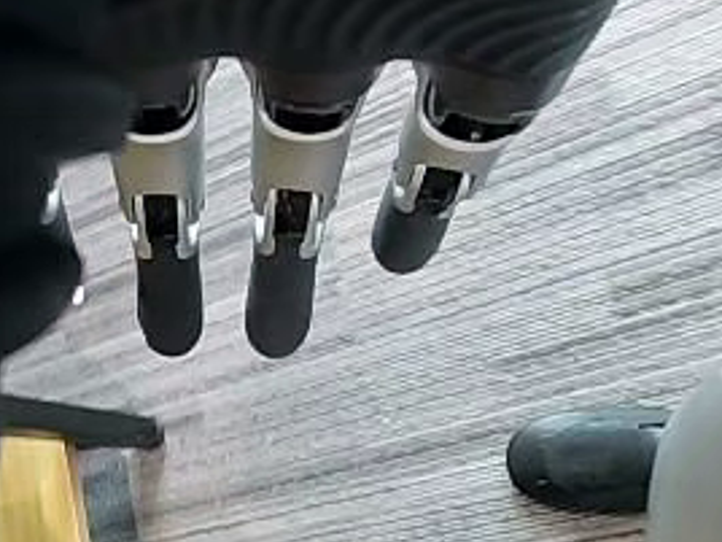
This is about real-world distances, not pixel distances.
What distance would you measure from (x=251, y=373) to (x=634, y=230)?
290mm

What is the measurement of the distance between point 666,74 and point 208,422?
40.7 cm

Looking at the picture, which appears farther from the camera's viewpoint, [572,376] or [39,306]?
[572,376]

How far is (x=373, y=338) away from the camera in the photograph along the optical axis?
61.8 centimetres

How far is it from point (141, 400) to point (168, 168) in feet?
1.909

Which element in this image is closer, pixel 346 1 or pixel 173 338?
pixel 346 1

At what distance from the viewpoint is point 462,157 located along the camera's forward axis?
0.134 meters

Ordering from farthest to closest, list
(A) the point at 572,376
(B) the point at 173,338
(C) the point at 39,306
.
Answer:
(A) the point at 572,376, (B) the point at 173,338, (C) the point at 39,306

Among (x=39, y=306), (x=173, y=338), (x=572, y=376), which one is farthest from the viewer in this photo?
(x=572, y=376)

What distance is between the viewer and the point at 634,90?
600 mm

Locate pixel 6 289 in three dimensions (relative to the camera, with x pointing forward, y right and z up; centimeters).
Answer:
(5.1, -2.3, -0.1)

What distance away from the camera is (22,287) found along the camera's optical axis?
52 mm

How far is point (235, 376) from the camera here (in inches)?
25.50

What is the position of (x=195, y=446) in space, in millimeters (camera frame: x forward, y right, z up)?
(646, -136, -143)

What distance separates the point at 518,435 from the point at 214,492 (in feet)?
0.794

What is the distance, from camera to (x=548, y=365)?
1.889 ft

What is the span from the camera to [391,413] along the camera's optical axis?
1.971 ft

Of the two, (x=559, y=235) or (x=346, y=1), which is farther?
(x=559, y=235)

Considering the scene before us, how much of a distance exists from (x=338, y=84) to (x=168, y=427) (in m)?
0.599

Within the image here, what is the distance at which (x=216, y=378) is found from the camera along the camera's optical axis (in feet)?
2.142

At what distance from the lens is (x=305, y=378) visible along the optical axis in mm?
628

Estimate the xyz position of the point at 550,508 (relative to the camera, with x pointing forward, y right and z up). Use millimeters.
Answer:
(555, 125, -160)

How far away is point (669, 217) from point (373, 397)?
0.227 m
